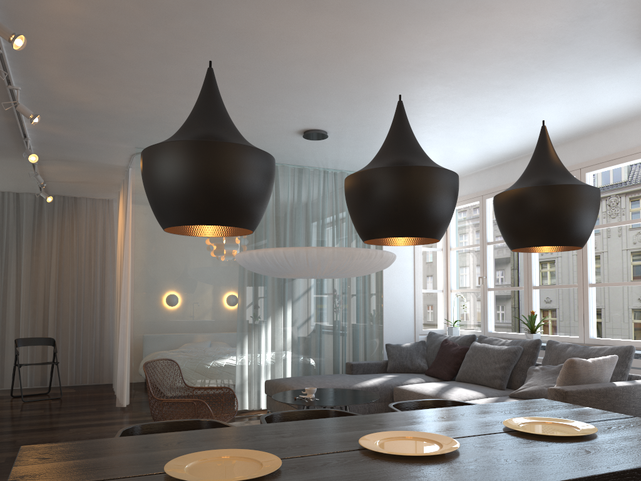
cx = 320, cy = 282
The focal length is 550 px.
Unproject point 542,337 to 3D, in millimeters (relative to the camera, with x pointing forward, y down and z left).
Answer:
(5621, 566, -2253)

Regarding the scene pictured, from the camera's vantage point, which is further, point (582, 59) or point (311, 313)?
point (311, 313)

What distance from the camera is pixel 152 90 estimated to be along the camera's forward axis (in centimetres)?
413

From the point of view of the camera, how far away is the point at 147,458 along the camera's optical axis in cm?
183

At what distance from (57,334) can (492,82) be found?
22.0 ft

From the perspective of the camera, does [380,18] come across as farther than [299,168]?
No

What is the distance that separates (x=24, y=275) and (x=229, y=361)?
3.78 meters

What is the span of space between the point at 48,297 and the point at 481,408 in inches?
274

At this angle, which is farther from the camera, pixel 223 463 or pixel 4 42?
pixel 4 42

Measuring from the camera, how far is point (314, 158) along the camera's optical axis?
6.04 meters

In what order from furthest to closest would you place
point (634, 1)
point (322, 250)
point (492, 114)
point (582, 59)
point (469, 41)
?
point (492, 114) → point (322, 250) → point (582, 59) → point (469, 41) → point (634, 1)

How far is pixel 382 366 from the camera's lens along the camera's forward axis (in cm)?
623

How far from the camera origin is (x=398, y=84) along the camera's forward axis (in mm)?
4030

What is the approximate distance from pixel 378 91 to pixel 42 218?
5.80m

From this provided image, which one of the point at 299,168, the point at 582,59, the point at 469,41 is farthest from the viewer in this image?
the point at 299,168

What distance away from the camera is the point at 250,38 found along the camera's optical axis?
333 cm

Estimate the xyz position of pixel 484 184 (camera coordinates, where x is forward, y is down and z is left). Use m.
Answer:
(6.47, -1.14, -1.91)

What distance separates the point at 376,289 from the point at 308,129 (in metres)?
2.33

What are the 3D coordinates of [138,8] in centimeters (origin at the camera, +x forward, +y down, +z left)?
(299, -148, 99)

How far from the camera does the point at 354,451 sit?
6.28 feet

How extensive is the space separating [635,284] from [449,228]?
8.75ft

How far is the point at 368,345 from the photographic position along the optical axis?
6.58m

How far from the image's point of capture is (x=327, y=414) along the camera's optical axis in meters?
2.73
